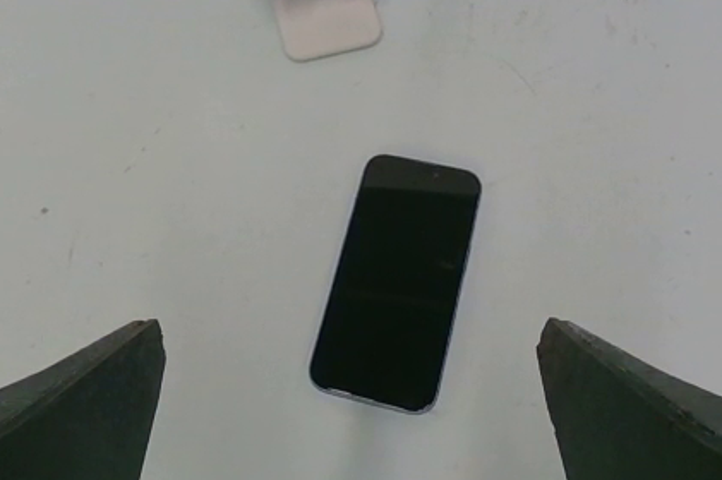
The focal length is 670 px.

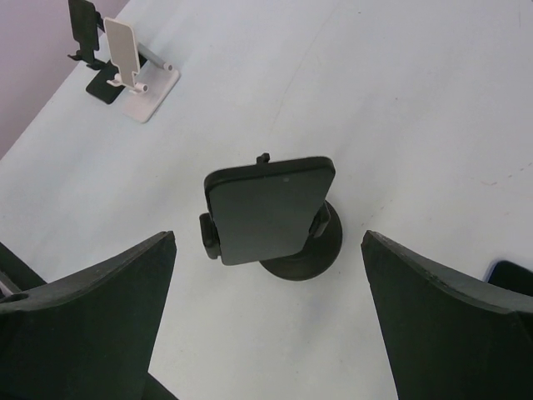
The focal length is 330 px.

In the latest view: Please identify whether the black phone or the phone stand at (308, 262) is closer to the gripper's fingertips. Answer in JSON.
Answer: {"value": "black phone"}
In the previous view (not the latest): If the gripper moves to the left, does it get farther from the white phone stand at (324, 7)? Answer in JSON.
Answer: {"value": false}
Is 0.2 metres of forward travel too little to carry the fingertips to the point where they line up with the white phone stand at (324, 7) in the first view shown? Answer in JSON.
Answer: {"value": true}
